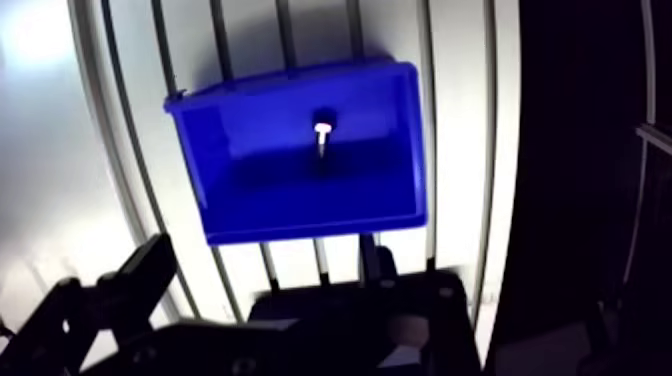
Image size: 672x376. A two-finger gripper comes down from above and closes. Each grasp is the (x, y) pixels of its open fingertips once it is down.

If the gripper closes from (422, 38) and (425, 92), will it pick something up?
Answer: No

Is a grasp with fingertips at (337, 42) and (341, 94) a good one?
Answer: Yes

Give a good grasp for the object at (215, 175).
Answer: [[267, 43], [323, 109]]

